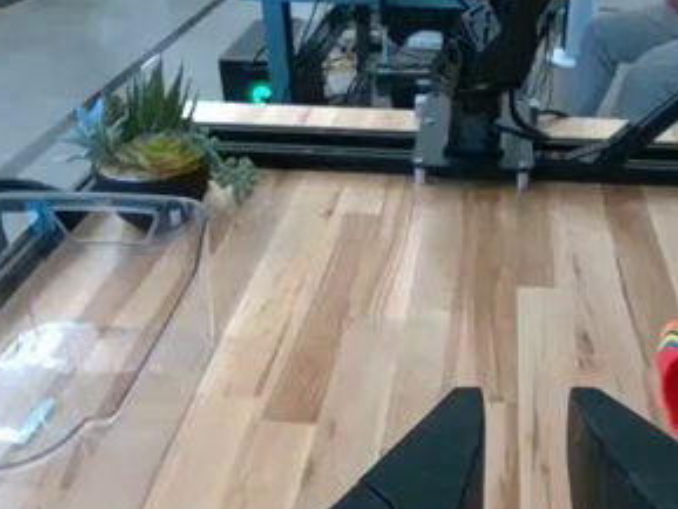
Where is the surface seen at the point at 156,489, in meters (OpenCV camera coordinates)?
(-0.107, 0.140, 0.468)

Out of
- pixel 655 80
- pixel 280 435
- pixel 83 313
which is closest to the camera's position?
pixel 280 435

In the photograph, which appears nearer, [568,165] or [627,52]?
[568,165]

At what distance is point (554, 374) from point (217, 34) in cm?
423.9

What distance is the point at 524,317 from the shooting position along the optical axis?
58.6cm

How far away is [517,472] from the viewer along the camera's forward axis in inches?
17.80

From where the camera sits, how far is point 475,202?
2.483 feet

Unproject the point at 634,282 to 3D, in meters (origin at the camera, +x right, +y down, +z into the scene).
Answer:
(0.251, 0.023, 0.617)

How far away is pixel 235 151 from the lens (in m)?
0.86

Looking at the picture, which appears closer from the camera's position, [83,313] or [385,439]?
[385,439]

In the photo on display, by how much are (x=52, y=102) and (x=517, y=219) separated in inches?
135.34

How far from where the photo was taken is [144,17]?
4956 millimetres

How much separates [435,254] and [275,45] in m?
1.44

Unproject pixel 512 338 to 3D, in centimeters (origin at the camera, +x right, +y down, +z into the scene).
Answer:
(13.2, 6.4, 56.6)

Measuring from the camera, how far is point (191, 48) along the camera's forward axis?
4.24m

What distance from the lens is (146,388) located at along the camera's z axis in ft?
1.79

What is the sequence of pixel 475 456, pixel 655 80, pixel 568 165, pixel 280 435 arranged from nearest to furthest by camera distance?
pixel 475 456
pixel 280 435
pixel 568 165
pixel 655 80

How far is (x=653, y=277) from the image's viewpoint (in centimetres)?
62.2

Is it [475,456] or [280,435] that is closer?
[475,456]

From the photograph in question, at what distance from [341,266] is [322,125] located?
0.30 metres

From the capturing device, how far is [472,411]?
94 mm

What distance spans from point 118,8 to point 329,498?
5.17 metres

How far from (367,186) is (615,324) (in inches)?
12.64
